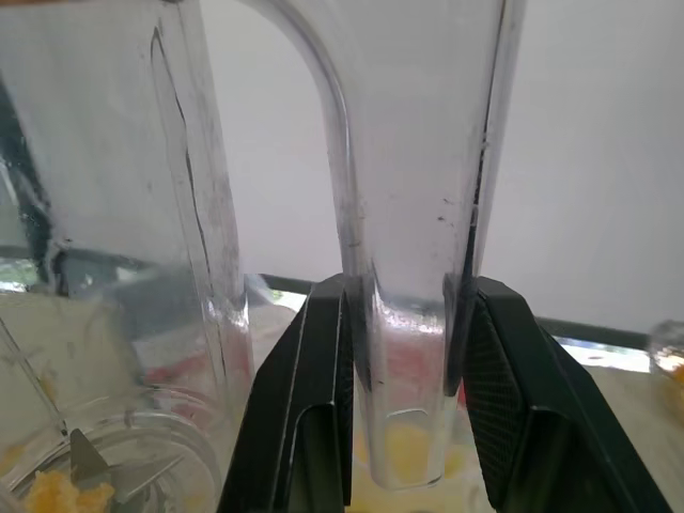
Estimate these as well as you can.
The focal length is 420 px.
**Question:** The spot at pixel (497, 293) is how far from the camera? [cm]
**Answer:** 7.4 cm.

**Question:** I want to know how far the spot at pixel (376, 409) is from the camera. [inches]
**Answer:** Approximately 3.7 in.

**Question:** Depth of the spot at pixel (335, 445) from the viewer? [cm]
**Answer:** I'd say 6.5 cm.

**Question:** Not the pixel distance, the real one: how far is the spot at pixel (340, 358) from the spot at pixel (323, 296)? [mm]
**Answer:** It comes to 13 mm.

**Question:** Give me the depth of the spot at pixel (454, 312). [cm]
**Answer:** 7.6 cm from the camera.

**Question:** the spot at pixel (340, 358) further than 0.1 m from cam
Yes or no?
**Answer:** No

